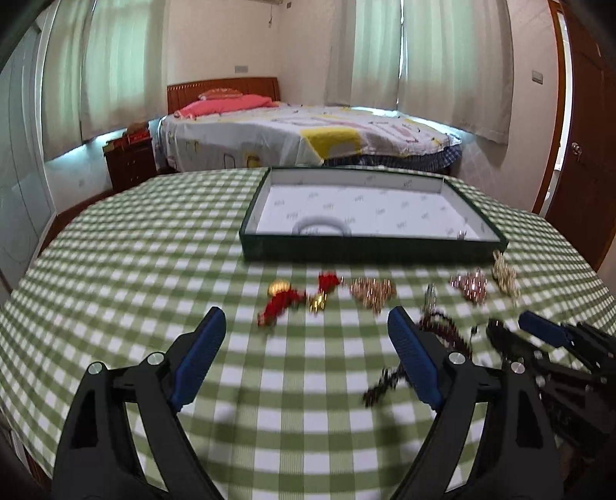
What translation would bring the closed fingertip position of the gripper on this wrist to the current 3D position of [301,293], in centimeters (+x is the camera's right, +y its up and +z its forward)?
(-0.5, -0.5, 7.6)

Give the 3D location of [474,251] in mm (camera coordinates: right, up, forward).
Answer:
(200, -4, 233)

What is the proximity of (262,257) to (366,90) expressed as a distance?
2.030 meters

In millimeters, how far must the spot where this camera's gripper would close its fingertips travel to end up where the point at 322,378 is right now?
57

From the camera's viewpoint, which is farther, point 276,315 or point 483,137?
point 483,137

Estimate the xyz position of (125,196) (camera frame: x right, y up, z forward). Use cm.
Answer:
(-41.0, 11.6, 41.0)

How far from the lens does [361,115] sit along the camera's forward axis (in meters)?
1.299

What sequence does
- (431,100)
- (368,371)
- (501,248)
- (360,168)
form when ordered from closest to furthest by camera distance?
(368,371) < (501,248) < (360,168) < (431,100)

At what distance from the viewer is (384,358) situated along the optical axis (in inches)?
6.18

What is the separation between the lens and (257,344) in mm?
166

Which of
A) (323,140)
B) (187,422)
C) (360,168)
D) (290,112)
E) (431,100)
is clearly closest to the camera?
(187,422)

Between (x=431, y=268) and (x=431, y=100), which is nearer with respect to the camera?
(x=431, y=268)

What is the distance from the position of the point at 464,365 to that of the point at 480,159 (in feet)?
6.121

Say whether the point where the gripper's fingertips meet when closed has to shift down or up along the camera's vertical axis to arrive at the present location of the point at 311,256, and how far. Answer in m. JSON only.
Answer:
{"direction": "up", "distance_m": 0.026}

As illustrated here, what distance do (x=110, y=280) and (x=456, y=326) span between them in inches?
14.31

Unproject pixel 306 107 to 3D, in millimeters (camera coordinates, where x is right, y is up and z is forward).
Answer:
(-8, 1282, 1884)

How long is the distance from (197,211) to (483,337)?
400 millimetres

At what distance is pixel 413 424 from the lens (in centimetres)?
11.1

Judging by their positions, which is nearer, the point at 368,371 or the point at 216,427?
the point at 216,427

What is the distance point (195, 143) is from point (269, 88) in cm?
196.3

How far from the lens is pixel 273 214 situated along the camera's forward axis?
326 mm

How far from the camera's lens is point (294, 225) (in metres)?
0.302

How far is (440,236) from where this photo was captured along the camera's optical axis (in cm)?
29.2

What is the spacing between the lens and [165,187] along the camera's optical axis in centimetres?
42.9

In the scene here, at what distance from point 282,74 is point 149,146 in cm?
183.6

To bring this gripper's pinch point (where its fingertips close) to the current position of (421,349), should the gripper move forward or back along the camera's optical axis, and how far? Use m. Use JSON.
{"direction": "back", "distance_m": 0.052}

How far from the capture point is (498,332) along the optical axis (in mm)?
151
